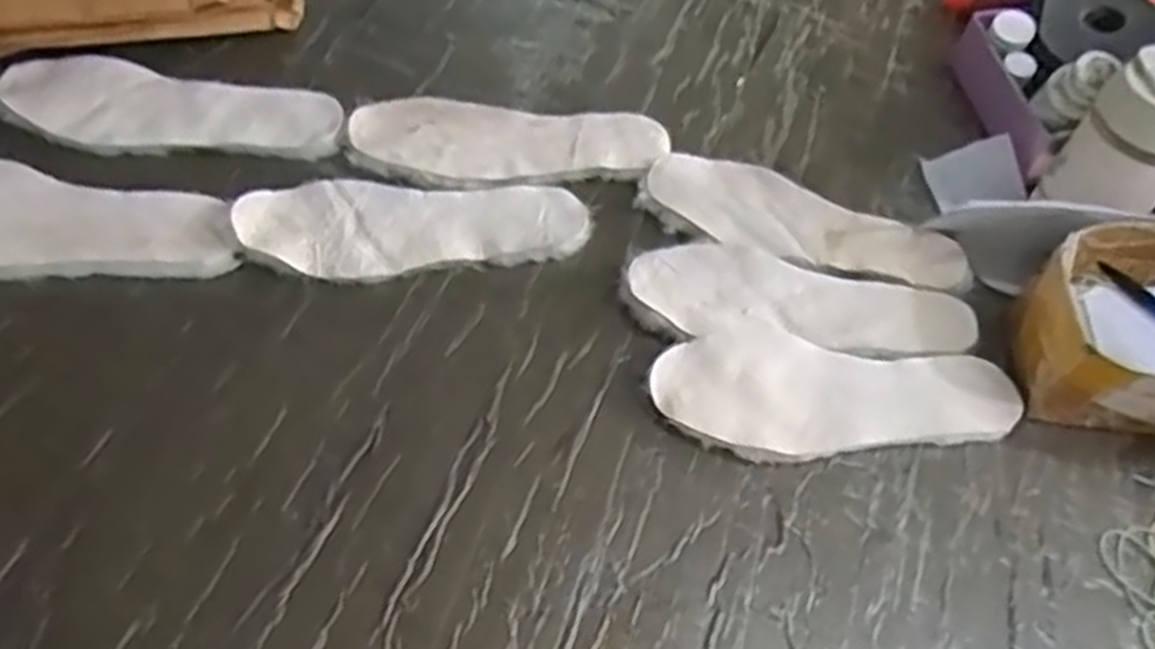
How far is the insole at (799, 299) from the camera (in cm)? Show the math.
Endpoints: (620, 284), (978, 319)
True size ≈ 27.1 cm
Size in the image = sqrt((978 - 620)^2 + (319 - 284)^2) = 360 px
Focal length ≈ 900 px
Depth = focal length * true size / size in the image = 900 * 27.1 / 360 = 67.8 cm
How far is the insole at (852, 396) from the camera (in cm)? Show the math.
Endpoints: (648, 371), (1012, 429)
True size ≈ 25.8 cm
Size in the image = sqrt((1012 - 648)^2 + (429 - 371)^2) = 369 px
Depth = focal length * true size / size in the image = 900 * 25.8 / 369 = 62.9 cm
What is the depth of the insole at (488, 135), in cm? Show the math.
Endpoints: (345, 127), (669, 152)
True size ≈ 26.9 cm
Size in the image = sqrt((669 - 345)^2 + (152 - 127)^2) = 325 px
Depth = focal length * true size / size in the image = 900 * 26.9 / 325 = 74.5 cm
